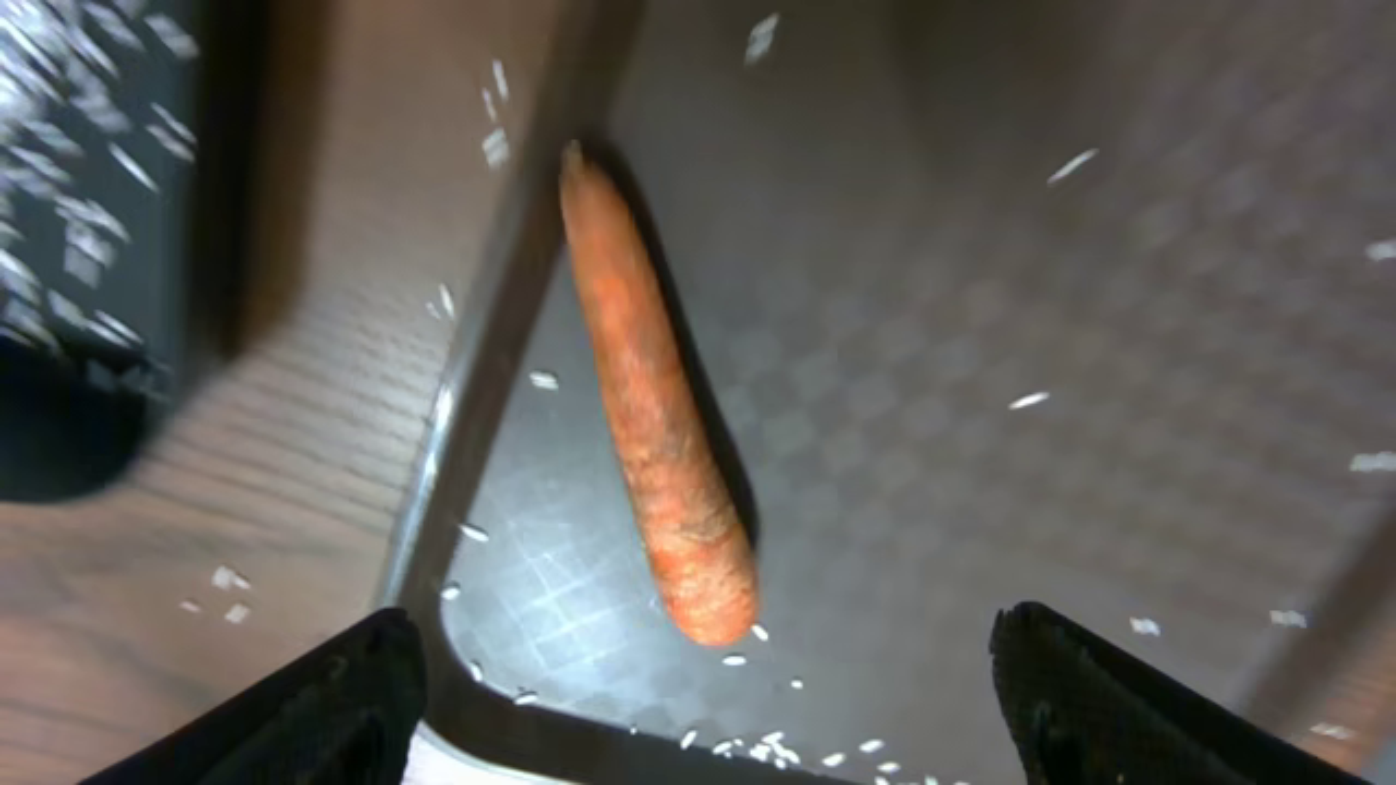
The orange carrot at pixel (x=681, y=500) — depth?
Roughly 0.174 m.
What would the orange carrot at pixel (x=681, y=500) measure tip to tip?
Probably 0.129 m.
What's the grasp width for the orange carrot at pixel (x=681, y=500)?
Around 0.021 m across.
